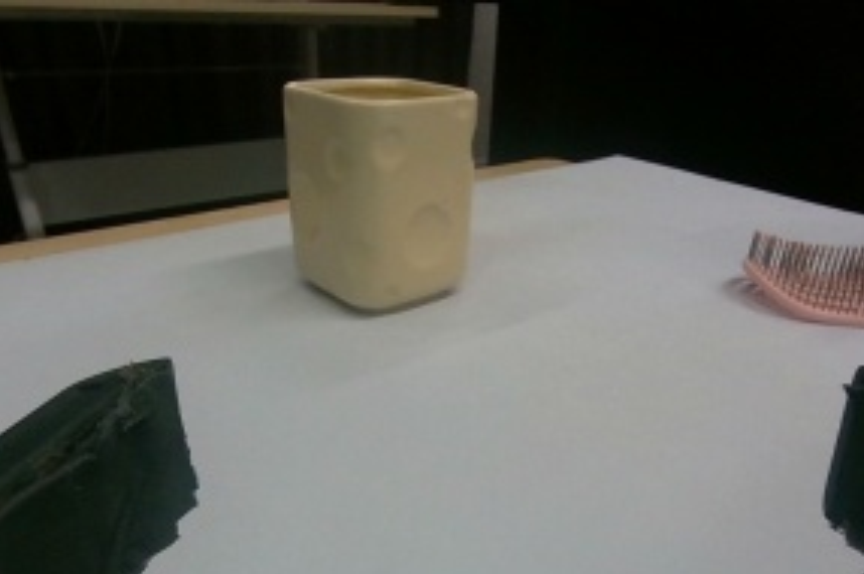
- Does the cup at (x=379, y=131) fit in 6 inches of space side to side? Yes or no?
= Yes
